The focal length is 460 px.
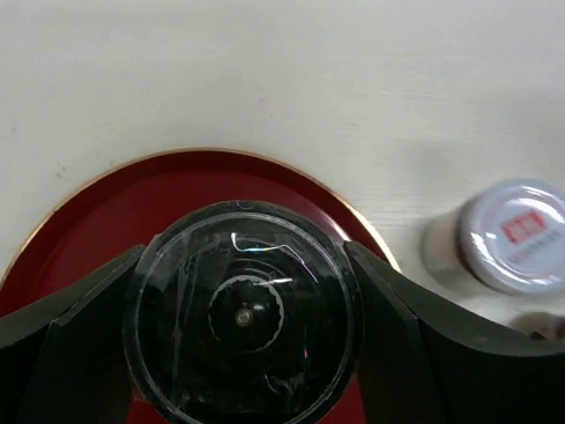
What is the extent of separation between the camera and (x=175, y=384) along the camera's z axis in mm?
111

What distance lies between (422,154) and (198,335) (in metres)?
0.281

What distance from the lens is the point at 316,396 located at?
0.113 meters

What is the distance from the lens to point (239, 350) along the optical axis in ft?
0.367

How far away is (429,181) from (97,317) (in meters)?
0.293

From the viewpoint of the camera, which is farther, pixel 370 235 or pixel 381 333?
pixel 370 235

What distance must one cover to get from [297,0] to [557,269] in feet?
0.929

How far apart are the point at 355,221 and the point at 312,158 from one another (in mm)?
65

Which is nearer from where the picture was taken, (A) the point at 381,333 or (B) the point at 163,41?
(A) the point at 381,333

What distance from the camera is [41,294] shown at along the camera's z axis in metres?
0.334

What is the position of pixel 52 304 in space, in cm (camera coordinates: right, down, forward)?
(-4.8, 1.9, 9.3)

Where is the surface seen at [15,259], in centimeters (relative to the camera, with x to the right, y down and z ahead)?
(-19.1, 3.4, 31.6)

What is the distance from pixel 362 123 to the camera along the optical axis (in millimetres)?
357

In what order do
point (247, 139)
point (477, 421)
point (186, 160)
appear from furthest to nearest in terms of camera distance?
1. point (247, 139)
2. point (186, 160)
3. point (477, 421)

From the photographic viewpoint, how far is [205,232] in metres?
0.118

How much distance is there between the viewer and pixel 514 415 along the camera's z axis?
5.5 cm

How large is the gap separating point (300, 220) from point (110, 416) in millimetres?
67

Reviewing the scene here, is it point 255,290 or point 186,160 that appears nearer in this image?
point 255,290

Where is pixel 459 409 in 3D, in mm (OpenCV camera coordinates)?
(24, 27, 63)

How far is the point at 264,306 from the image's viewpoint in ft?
0.370

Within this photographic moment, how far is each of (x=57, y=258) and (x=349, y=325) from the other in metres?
0.291

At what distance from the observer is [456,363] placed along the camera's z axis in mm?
63

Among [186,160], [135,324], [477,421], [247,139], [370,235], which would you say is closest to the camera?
[477,421]
